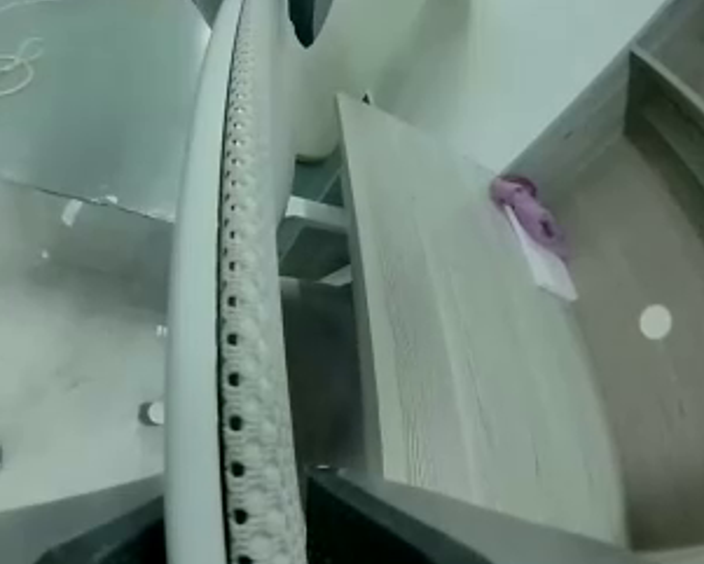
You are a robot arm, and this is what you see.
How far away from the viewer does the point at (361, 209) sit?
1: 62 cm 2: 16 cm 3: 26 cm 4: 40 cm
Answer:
4
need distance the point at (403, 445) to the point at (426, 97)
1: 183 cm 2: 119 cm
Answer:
2
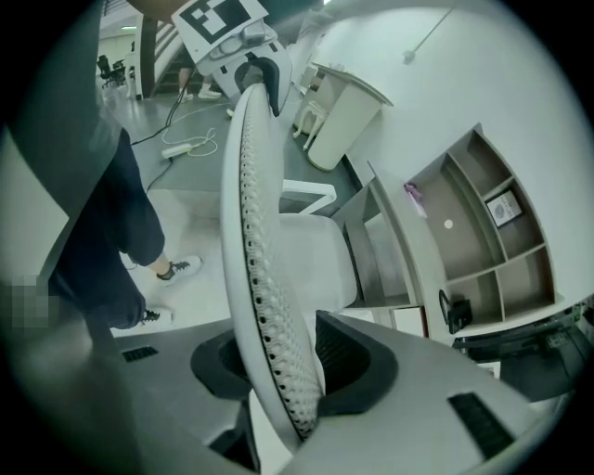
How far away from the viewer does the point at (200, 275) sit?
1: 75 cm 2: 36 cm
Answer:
1
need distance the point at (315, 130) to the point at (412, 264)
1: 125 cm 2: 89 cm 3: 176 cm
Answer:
1
